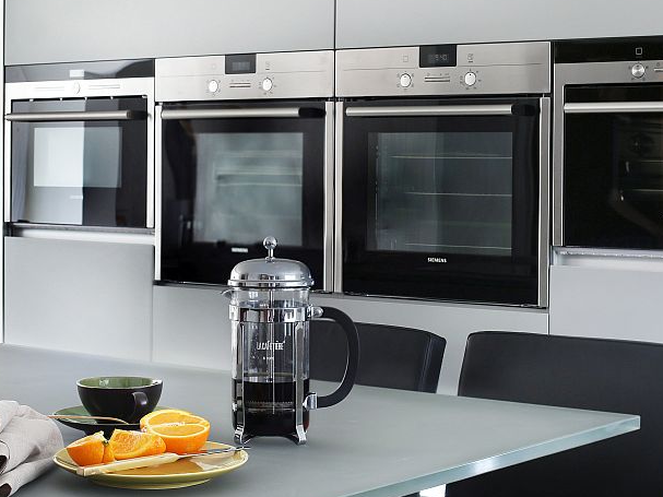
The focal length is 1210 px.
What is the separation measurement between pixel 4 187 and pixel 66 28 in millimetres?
633

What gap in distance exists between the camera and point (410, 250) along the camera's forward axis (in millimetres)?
3488

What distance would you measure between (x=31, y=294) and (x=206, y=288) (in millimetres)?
811

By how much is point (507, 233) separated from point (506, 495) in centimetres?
129

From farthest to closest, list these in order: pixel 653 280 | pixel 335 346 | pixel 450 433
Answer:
pixel 653 280 → pixel 335 346 → pixel 450 433

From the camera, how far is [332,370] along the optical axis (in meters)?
2.40

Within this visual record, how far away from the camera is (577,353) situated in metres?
2.14

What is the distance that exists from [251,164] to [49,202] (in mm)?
887

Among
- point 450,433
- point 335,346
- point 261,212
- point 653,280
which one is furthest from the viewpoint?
point 261,212

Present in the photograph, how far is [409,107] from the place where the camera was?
346cm

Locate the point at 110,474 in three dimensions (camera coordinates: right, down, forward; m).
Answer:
(-0.23, 0.24, 1.29)

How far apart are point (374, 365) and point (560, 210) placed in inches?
43.0

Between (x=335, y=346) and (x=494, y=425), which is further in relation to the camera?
(x=335, y=346)

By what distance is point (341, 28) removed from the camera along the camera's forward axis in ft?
11.8

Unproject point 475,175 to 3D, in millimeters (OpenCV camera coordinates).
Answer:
(404, -205, 3382)

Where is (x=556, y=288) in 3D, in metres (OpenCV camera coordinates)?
(0.60, 0.11, 3.24)

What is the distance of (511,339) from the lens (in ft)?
7.24

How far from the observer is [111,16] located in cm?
410

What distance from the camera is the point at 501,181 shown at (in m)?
3.34

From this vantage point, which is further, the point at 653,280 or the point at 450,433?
the point at 653,280

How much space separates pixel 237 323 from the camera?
1.60 m

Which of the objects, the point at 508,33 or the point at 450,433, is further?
the point at 508,33

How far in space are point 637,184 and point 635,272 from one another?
0.75ft
